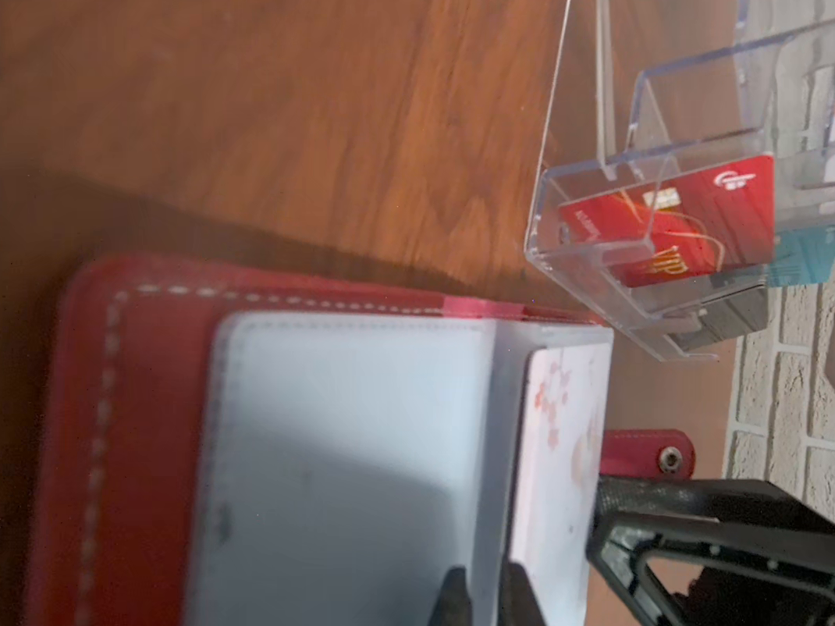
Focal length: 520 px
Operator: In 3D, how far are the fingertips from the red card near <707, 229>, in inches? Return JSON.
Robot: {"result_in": 4.6}
